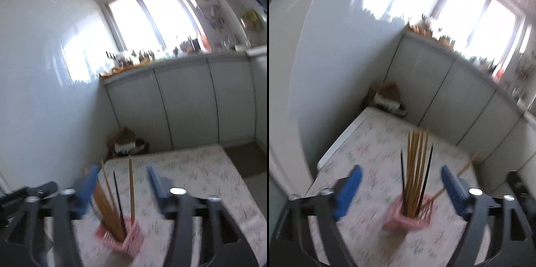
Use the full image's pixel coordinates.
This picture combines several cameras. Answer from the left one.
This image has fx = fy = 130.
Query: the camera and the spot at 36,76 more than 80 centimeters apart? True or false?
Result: False
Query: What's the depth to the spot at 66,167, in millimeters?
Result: 526 millimeters
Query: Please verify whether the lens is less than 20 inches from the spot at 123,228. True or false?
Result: True
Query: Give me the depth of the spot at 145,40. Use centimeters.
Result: 128.8 centimeters
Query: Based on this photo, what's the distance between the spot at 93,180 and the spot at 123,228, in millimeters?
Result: 203 millimeters
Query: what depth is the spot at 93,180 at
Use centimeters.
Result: 9.3 centimeters
